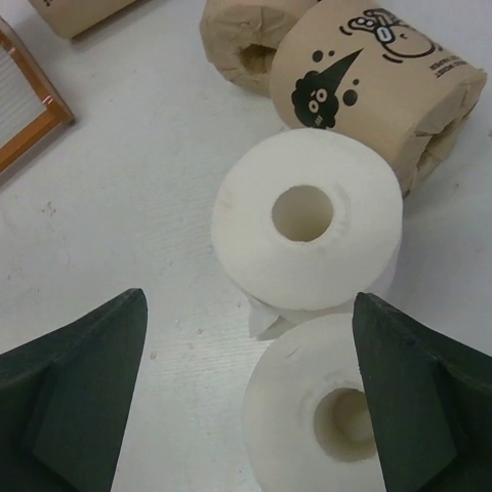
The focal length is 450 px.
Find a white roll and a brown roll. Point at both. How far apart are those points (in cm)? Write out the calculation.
White roll: at (306, 212), depth: about 26.7 cm
Brown roll: at (367, 81), depth: about 26.7 cm
Difference in the image plane: about 8.7 cm
Depth difference = 26.7 - 26.7 = 0.0 cm
Distance = sqrt(difference in the image plane^2 + depth difference^2) = sqrt(8.7^2 + 0.0^2) = 8.7 cm
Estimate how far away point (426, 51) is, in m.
0.27
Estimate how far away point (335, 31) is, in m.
0.28
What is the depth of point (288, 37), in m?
0.29
